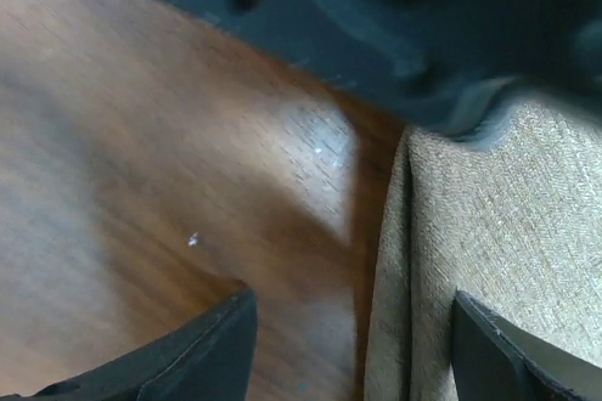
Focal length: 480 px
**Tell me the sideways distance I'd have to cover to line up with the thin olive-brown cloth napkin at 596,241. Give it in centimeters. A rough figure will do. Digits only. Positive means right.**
+10

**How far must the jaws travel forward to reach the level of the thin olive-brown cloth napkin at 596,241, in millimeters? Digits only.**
40

